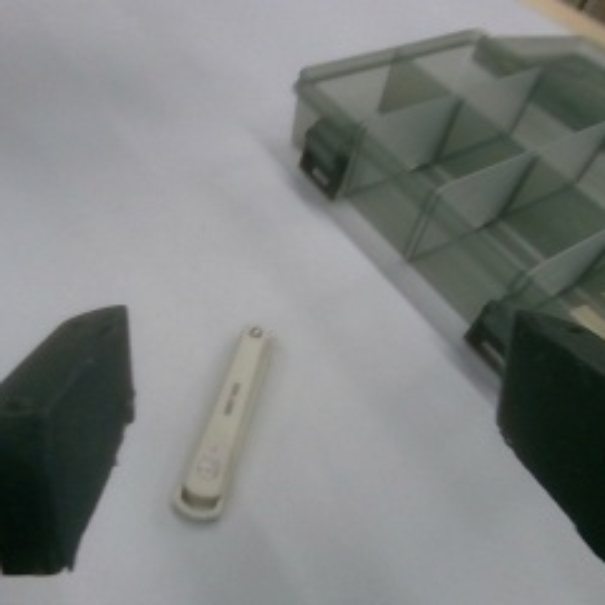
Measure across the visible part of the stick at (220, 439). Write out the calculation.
Real span ~ 7.0 cm
Opposite edges: (194, 518), (257, 329)
Span in pixels = sqrt((257 - 194)**2 + (518 - 329)**2) = 199 px
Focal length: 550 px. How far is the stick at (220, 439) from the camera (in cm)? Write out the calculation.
Distance = focal length * real span / span in pixels = 550 * 7.0 / 199 = 19.3 cm
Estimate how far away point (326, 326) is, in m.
0.224
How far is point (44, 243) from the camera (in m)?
0.233
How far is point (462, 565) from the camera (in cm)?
17.2
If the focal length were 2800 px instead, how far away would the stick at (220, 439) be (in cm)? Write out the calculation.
Distance = focal length * real span / span in pixels = 2800 * 7.0 / 199 = 98.5 cm
